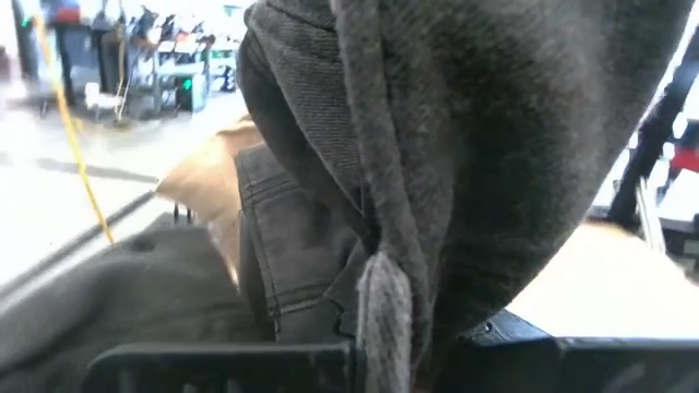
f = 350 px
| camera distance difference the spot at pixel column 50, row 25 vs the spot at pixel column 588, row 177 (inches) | 135.2 |
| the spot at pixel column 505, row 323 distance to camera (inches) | 2.5 |
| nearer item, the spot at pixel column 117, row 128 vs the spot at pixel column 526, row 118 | spot at pixel column 526, row 118 |
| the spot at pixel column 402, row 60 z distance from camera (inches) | 2.7 |
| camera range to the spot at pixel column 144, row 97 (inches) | 153.1 |
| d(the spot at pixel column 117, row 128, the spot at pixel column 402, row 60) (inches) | 181.8 |
